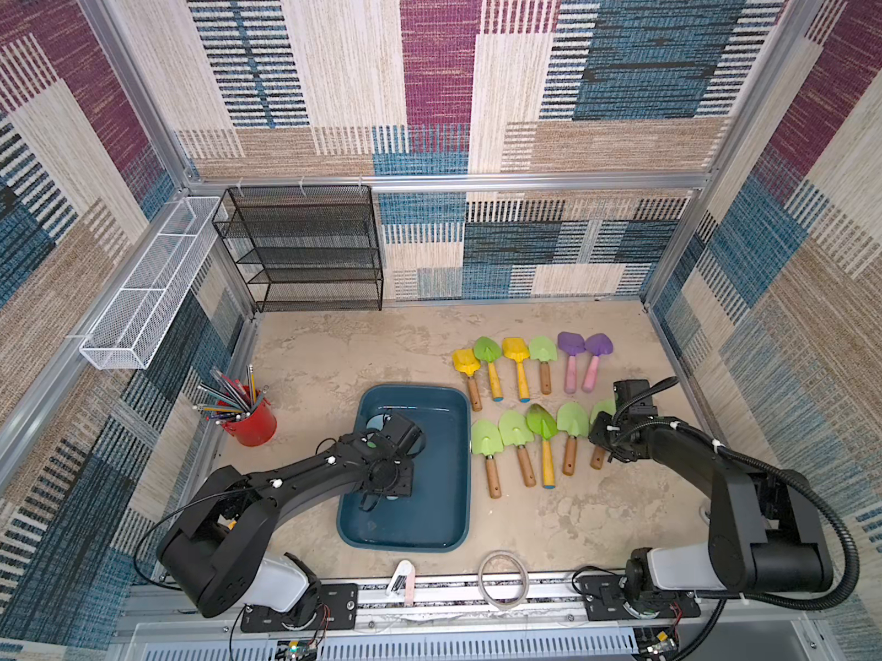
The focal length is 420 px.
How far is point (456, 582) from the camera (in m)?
0.788
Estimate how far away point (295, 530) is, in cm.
83.6
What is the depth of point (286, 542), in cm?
82.4
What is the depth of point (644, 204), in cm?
103.6
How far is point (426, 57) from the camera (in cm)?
76.9
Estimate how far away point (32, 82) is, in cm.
59.6
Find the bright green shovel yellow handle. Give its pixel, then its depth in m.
(539, 420), 0.962 m
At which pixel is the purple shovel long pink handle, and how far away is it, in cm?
(572, 344), 111.2 cm
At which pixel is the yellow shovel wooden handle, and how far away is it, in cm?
(466, 361), 107.2 cm
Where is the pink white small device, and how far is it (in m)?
(402, 583), 0.763 m
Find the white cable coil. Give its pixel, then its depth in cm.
(503, 607), 74.1 cm
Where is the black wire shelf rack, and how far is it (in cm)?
(301, 248), 111.3 cm
